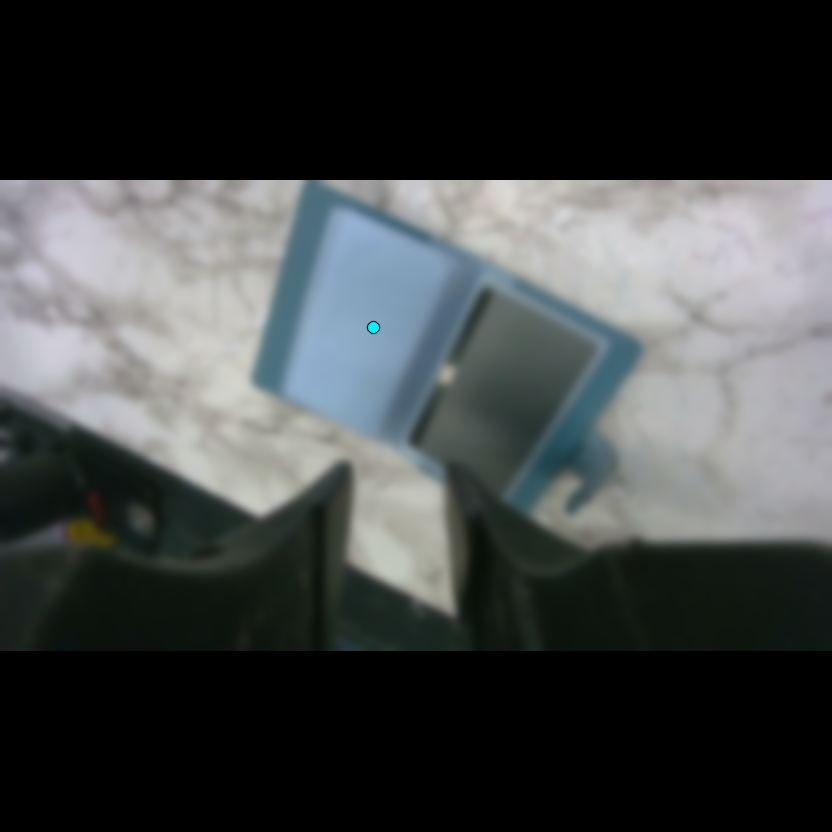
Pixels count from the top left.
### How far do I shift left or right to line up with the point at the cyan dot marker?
left 13 millimeters

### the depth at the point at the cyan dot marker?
~194 millimeters

